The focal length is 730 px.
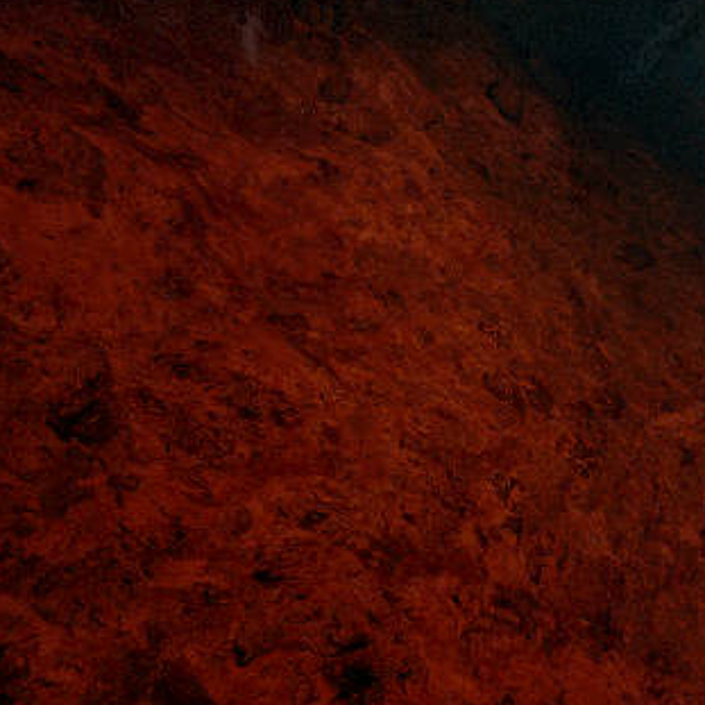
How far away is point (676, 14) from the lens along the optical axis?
19.7 ft

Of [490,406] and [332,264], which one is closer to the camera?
[490,406]

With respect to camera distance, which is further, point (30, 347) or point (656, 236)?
point (656, 236)

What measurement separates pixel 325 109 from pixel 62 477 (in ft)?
7.55

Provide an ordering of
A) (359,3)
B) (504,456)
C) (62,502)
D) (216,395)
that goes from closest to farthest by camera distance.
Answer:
(62,502) → (216,395) → (504,456) → (359,3)

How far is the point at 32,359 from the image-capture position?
2032 mm

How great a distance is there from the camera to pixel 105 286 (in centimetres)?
233

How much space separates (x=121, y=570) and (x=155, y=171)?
1483 mm

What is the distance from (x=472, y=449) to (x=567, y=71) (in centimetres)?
443

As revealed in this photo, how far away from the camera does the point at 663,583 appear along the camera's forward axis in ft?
8.47

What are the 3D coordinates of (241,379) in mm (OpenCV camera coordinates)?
(-324, 101, 2304)

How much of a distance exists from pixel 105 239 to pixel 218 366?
0.49 metres

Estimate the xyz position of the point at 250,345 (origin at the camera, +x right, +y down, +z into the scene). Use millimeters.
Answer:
(-314, -1, 2469)

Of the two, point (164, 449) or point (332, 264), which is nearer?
point (164, 449)

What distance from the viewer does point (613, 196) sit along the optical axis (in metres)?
4.60

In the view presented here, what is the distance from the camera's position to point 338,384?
2.47 metres

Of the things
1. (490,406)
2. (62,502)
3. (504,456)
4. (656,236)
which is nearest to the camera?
(62,502)

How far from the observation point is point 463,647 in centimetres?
194

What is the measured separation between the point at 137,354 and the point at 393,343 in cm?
98

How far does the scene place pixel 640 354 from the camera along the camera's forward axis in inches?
143

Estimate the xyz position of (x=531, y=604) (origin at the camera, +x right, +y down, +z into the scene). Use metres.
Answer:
(0.58, 0.82, 2.21)

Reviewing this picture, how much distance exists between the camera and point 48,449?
1902mm

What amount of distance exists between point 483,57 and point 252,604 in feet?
13.1
